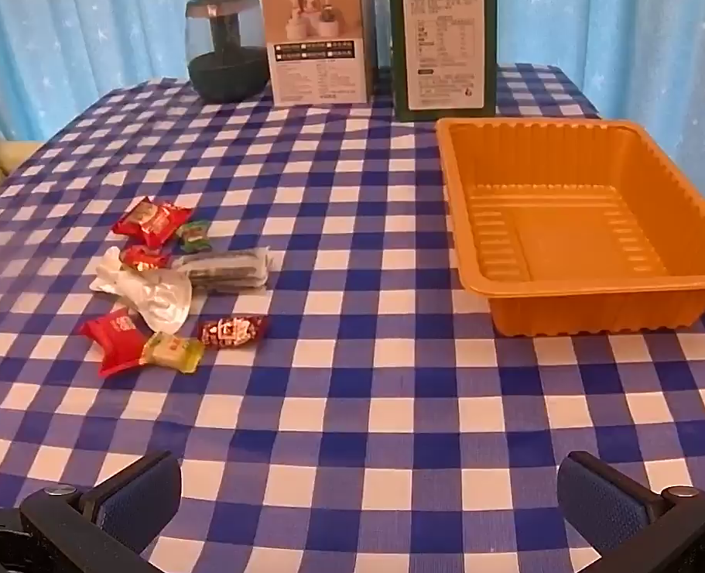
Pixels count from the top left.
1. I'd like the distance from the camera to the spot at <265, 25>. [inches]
Roughly 28.5 inches
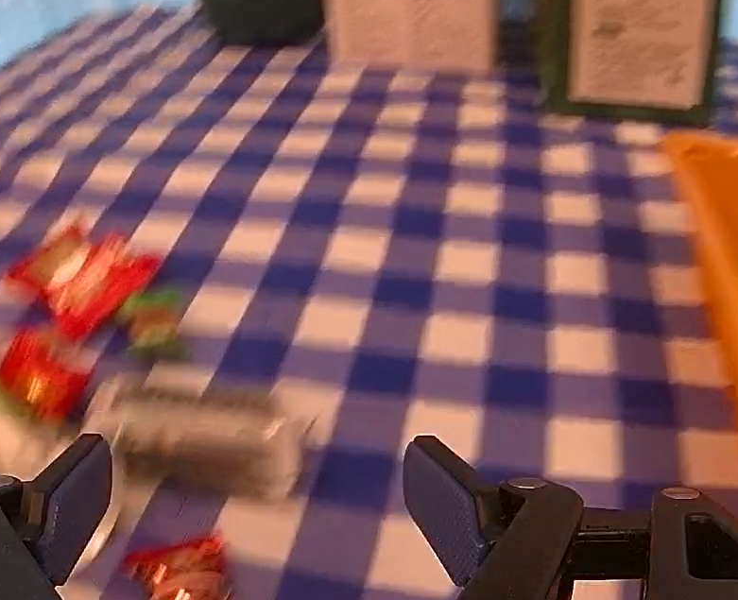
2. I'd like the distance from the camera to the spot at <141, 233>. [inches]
Roughly 14.8 inches
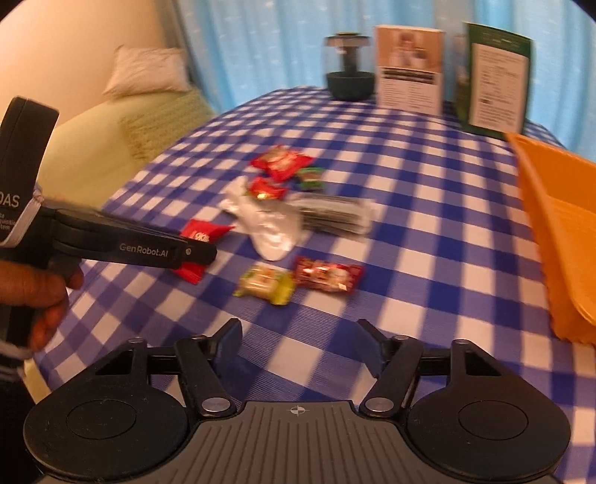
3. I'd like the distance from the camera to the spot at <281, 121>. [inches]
Roughly 19.0 inches
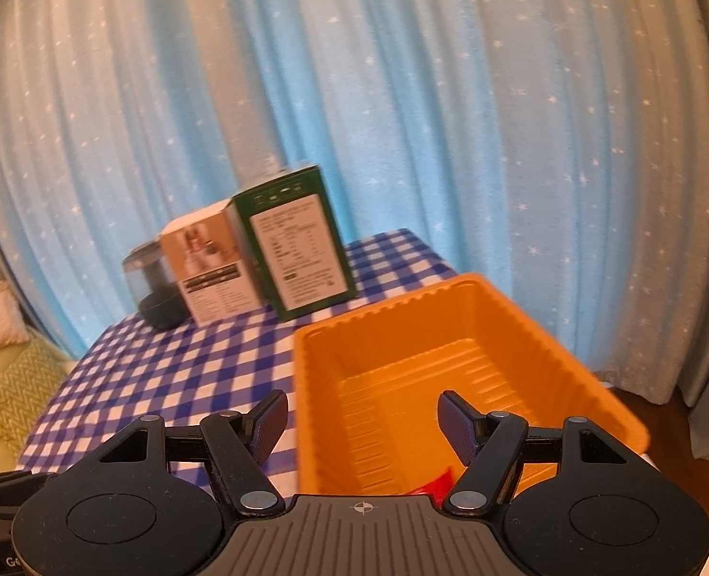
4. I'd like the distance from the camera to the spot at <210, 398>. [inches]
Roughly 16.1 inches
